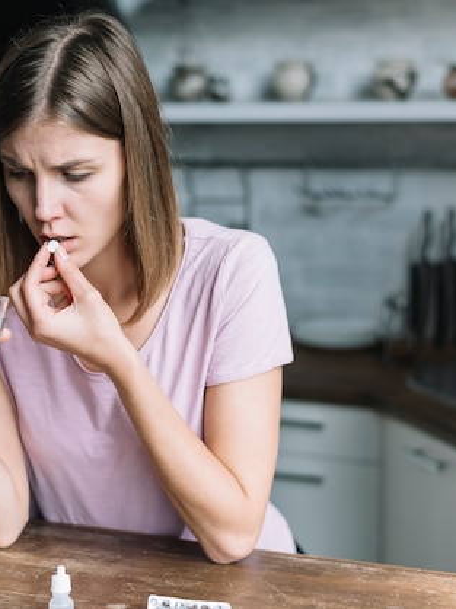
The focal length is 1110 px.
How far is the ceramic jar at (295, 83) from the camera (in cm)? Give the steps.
Edges: (270, 79), (314, 79)
Physical size ≈ 13.0 cm
Size in the image = 314 − 270 = 44 px
Distance = focal length × physical size ÷ size in the image = 1110 × 13.0 ÷ 44 = 328.0 cm
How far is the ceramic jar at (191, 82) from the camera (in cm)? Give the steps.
Edges: (168, 83), (209, 83)
Physical size ≈ 12.4 cm
Size in the image = 209 − 168 = 41 px
Distance = focal length × physical size ÷ size in the image = 1110 × 12.4 ÷ 41 = 335.7 cm
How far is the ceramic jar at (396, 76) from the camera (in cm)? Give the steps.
Edges: (371, 78), (416, 78)
Physical size ≈ 12.6 cm
Size in the image = 416 − 371 = 45 px
Distance = focal length × physical size ÷ size in the image = 1110 × 12.6 ÷ 45 = 310.8 cm
